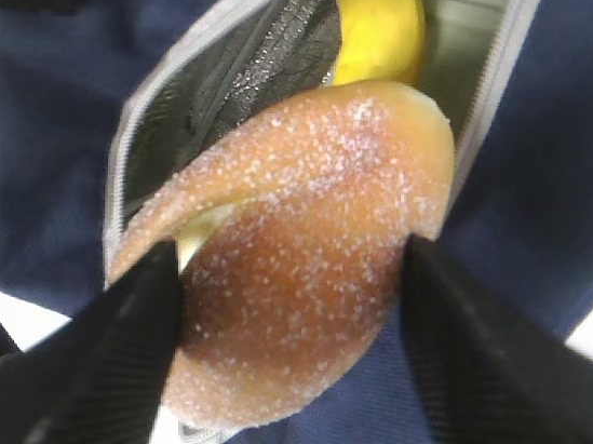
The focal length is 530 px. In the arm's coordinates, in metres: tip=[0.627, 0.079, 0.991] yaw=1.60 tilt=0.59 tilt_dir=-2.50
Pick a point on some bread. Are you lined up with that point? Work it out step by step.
Bread: at (310, 196)
Where the gripper would land: (290, 276)
Error right in the picture ≈ 0.008 m
Error up in the picture ≈ 0.019 m
Picture right, in the arm's axes = (cos(yaw), sin(yaw)) = (cos(1.60), sin(1.60)) = (-0.029, 1.000)
Picture up, in the arm's axes = (-sin(yaw), cos(yaw)) = (-1.000, -0.029)
Move = error right × picture right + error up × picture up = 0.008 × (-0.029, 1.000) + 0.019 × (-1.000, -0.029) = (-0.019, 0.007) m
Goal = tip + move = (0.627, 0.079) + (-0.019, 0.007) = (0.608, 0.086) m
Distance to move = √((-0.019)² + 0.007²) = 0.02025 m
Lined up (within 0.02 m)? 0.02025 ≥ 0.02, so no
